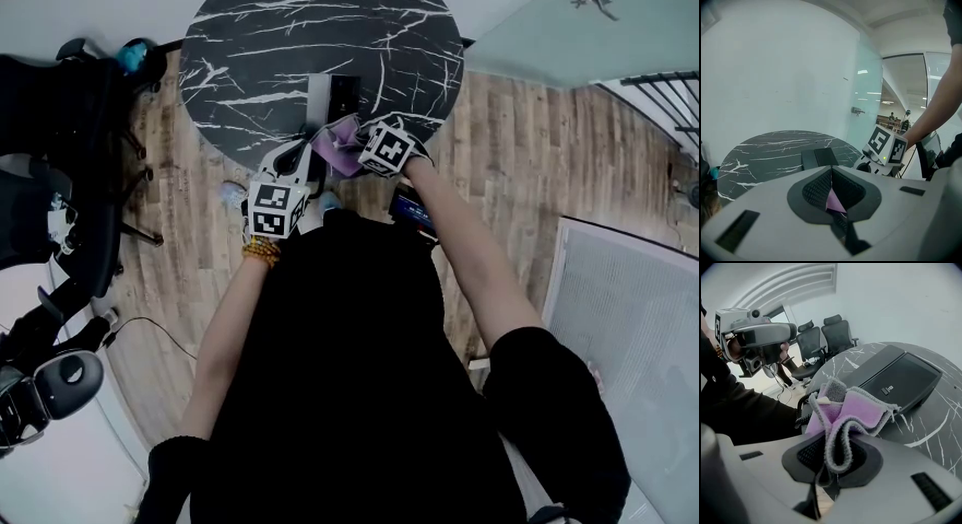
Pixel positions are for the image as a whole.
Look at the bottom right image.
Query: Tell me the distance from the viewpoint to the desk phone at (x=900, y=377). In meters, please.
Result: 0.087m.
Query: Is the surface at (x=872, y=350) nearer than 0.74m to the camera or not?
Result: Yes.
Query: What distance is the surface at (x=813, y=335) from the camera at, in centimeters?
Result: 112.8cm.
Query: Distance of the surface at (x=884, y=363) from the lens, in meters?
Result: 0.114m.
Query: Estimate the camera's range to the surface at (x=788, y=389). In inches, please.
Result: 73.9in.
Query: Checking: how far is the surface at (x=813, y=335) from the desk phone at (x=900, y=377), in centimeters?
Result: 147.8cm.
